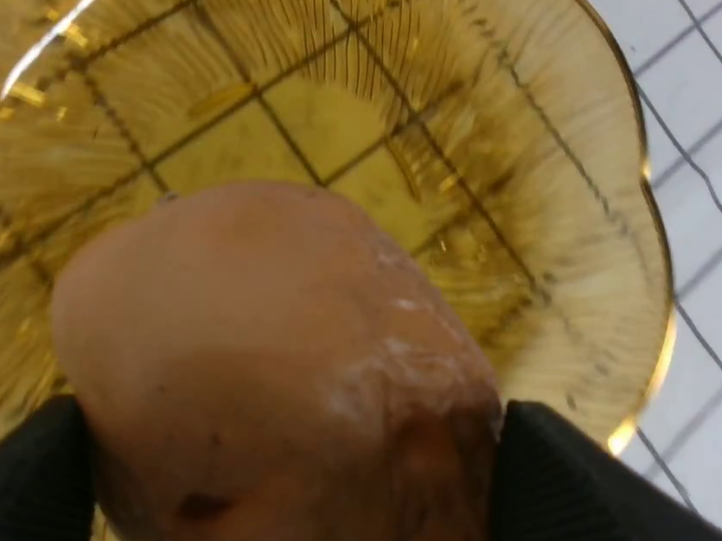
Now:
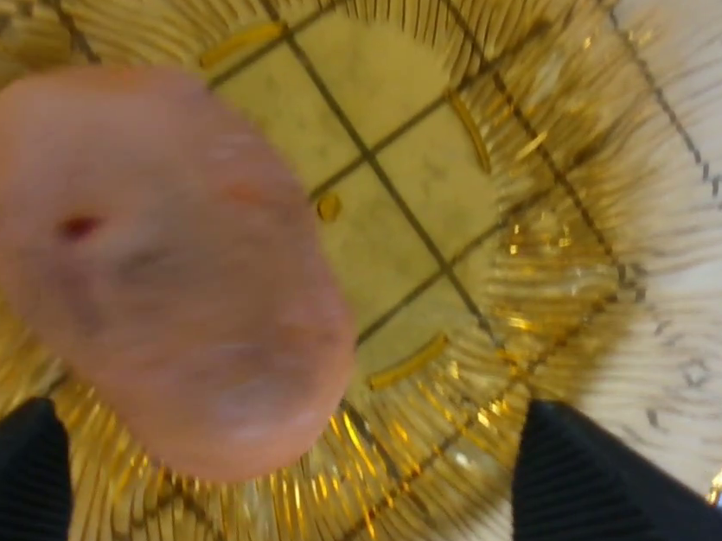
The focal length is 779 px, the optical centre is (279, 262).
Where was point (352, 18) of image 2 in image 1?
[306, 80]
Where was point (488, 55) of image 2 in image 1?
[415, 108]
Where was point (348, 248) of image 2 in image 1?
hidden
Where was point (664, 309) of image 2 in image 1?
[570, 311]
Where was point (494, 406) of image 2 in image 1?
hidden
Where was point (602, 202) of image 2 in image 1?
[512, 223]
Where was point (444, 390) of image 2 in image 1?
hidden
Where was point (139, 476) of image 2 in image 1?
hidden
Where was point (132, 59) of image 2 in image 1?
[137, 113]
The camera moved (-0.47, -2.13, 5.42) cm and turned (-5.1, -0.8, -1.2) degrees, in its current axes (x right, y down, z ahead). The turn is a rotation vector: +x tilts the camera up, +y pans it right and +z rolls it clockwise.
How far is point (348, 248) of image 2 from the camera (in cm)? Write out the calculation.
Same point in image 1: hidden, so can't triangulate
Estimated depth ≈ 21.5 cm
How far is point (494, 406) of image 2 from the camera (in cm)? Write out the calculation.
Same point in image 1: hidden, so can't triangulate
Estimated depth ≈ 22.5 cm
